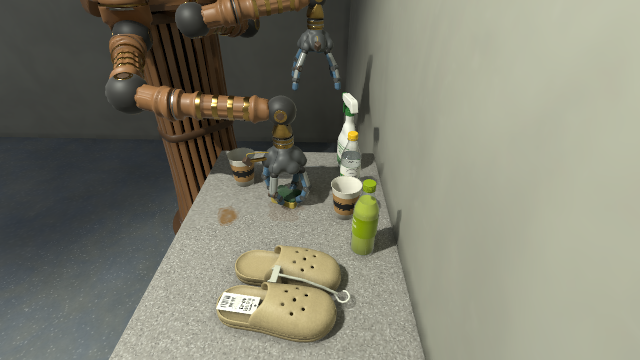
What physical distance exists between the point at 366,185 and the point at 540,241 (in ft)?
1.444

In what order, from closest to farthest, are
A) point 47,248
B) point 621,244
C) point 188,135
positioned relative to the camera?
point 621,244, point 188,135, point 47,248

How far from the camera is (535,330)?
314 millimetres

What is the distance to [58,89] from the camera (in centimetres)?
300.7

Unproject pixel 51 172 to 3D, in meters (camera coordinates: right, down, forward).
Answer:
(-2.340, -0.065, 2.771)

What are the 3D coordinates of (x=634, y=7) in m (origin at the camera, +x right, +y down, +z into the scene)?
(0.218, -0.119, 0.220)

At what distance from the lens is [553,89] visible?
296 millimetres

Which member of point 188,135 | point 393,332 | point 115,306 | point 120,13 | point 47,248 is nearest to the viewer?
point 393,332

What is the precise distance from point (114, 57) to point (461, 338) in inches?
45.59

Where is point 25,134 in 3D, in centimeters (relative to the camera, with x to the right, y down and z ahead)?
(-304.0, -47.0, 328.2)

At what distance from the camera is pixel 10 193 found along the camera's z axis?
2.520 metres

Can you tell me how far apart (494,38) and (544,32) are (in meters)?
0.096

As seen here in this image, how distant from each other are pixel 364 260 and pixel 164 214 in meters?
1.965

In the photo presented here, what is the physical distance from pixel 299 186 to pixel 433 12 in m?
0.658

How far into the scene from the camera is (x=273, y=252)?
0.812 meters

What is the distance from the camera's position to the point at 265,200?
1.031m

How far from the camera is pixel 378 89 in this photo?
1.220 meters

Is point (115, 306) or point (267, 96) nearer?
point (115, 306)

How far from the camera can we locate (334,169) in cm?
118.9

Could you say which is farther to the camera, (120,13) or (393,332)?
(120,13)

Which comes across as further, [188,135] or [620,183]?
[188,135]

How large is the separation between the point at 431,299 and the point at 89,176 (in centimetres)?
306.1

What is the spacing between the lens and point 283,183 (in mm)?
1110
